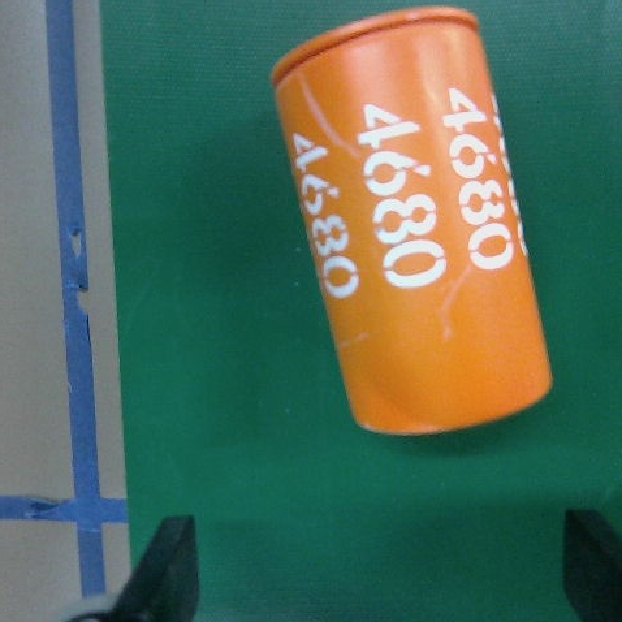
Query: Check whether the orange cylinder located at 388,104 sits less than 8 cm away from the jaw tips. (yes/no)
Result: no
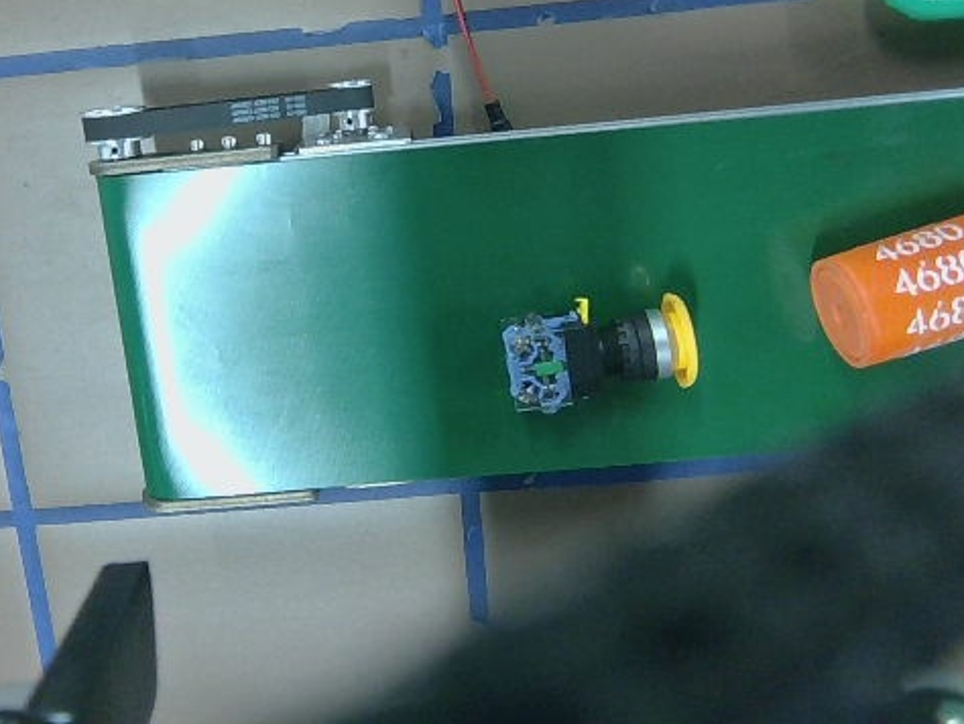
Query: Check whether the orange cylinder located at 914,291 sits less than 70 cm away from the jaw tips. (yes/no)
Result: yes
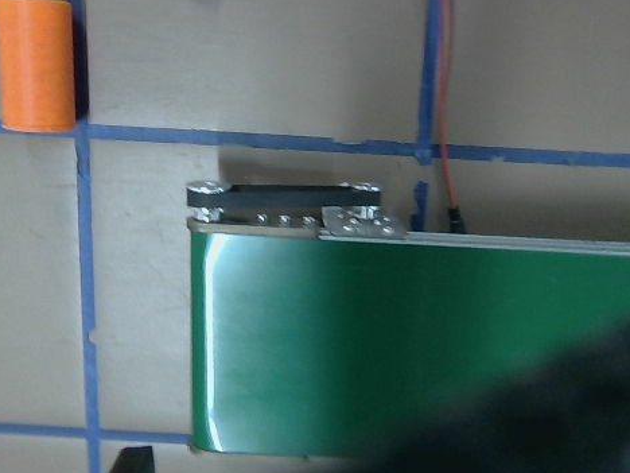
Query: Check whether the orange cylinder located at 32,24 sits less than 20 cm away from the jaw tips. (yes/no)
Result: no
